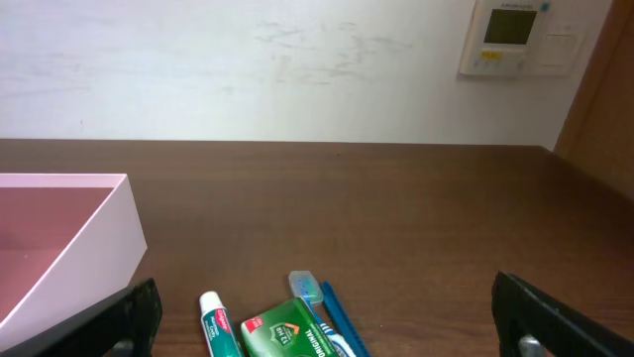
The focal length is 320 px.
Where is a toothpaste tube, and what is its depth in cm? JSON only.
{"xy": [220, 327], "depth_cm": 24.9}
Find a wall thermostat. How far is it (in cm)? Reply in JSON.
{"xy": [518, 37], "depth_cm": 56.0}
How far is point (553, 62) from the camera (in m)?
0.593
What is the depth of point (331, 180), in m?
0.506
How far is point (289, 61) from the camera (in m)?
0.556
